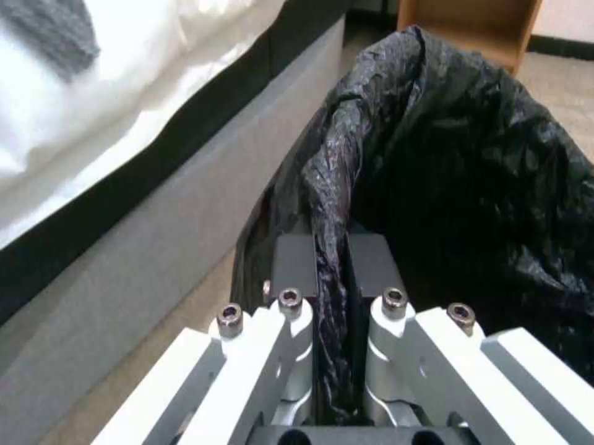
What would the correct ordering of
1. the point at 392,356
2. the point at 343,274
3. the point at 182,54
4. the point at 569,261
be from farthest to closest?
the point at 182,54 → the point at 569,261 → the point at 343,274 → the point at 392,356

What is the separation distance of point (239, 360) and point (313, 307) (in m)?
0.03

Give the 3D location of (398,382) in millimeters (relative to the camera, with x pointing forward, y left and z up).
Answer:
(94, -31, -36)

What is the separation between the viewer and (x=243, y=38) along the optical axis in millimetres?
410

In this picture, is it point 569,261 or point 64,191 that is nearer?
point 569,261

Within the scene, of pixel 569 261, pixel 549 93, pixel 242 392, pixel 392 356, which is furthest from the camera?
pixel 549 93

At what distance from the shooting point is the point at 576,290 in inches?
7.54

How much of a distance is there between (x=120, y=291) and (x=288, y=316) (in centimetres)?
40.4

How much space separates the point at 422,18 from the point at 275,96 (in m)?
0.96

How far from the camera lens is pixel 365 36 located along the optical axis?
1.30 m

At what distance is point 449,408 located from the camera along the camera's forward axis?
7.0 cm

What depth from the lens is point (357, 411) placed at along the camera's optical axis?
0.344ft

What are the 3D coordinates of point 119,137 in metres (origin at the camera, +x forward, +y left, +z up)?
(0.277, 0.165, 0.060)

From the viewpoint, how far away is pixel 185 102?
0.39 meters

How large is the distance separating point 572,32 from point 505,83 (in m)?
1.34

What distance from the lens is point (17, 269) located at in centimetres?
27.6

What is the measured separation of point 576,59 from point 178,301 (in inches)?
58.06

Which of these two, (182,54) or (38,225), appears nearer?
(38,225)

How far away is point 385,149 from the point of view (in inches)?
6.46

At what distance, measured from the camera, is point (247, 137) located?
529 mm

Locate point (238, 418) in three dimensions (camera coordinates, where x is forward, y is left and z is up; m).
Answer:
(0.061, 0.012, -0.029)

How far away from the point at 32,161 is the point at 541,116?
0.34m

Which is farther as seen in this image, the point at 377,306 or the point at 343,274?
the point at 343,274
